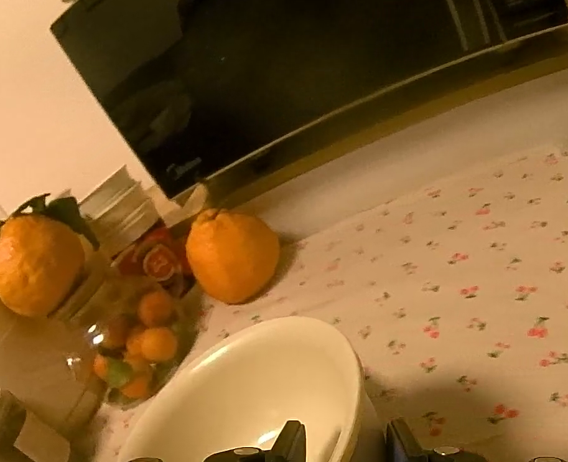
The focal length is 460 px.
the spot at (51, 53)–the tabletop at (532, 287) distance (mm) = 634
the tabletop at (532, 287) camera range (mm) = 287
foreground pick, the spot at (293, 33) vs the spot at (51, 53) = spot at (293, 33)
